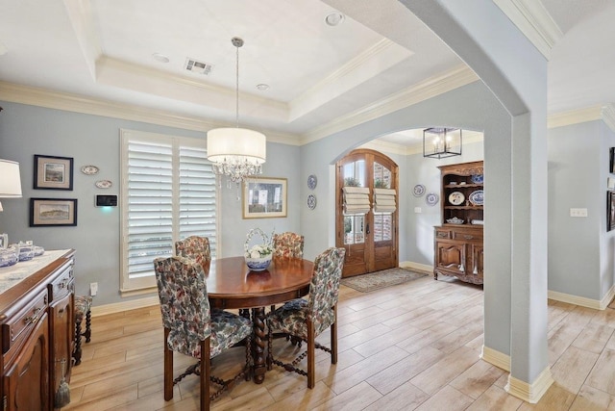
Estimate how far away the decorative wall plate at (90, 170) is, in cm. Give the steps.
Opposite edges: (80, 170), (99, 170)
Actual size ≈ 23.3 cm
Size in pixels = 99 - 80 = 19 px
Focal length ≈ 270 px
Depth = focal length × actual size / size in pixels = 270 × 23.3 / 19 = 331.1 cm
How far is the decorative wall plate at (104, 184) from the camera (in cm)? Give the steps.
Opposite edges: (94, 184), (112, 184)
Actual size ≈ 22.9 cm
Size in pixels = 112 - 94 = 18 px
Depth = focal length × actual size / size in pixels = 270 × 22.9 / 18 = 343.5 cm
